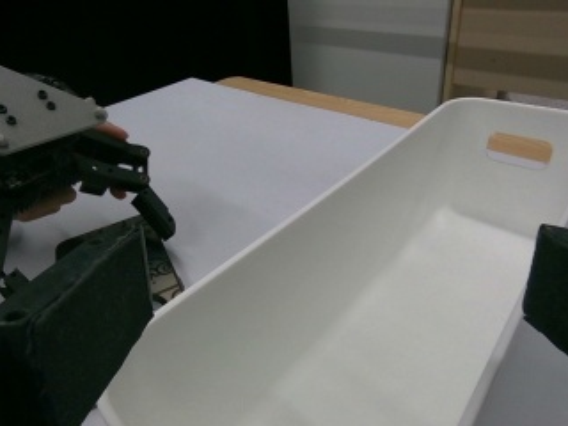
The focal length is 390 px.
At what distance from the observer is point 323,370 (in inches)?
8.14

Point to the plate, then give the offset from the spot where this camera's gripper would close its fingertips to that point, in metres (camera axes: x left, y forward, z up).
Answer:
[165,277], offset (0.096, 0.161, -0.037)

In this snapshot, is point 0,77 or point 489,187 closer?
point 0,77

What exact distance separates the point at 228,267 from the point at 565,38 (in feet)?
4.639

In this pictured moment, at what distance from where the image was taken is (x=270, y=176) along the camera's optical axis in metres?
0.395

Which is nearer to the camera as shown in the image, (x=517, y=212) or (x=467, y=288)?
(x=467, y=288)

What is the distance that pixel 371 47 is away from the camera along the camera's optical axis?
5.111ft

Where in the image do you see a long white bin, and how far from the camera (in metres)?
(281, 293), 0.181 metres

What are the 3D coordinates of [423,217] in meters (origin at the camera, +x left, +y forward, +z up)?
(-0.106, 0.289, -0.003)

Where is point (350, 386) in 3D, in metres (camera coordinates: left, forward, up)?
(-0.035, 0.198, -0.090)

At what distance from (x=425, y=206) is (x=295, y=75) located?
5.746 ft

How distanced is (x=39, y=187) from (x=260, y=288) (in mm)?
177

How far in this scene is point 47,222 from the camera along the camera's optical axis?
36.8 centimetres

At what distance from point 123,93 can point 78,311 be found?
1.325 metres

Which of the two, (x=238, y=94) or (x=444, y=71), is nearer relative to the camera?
(x=238, y=94)

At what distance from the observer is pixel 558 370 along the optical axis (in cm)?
19.3

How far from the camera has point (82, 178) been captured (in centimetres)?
26.9

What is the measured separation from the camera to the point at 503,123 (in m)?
0.249

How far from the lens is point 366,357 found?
210 millimetres
